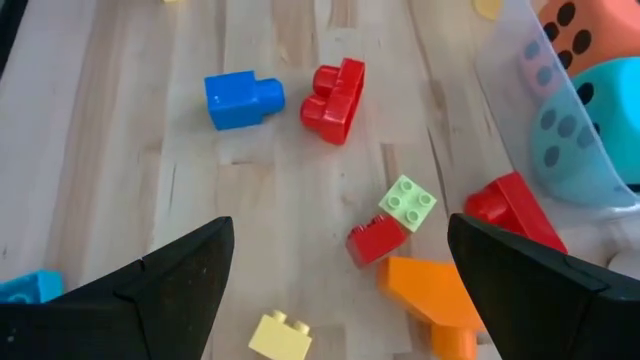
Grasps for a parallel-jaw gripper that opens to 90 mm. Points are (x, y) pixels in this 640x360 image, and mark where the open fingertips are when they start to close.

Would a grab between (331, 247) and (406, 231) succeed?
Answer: Yes

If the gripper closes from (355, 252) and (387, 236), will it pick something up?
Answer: No

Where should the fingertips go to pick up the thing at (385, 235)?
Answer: [[330, 264], [409, 225]]

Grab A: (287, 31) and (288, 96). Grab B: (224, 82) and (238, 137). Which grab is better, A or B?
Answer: B

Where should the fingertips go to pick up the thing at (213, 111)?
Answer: [[194, 122], [301, 96]]

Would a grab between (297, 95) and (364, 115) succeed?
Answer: Yes

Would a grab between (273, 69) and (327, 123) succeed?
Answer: No

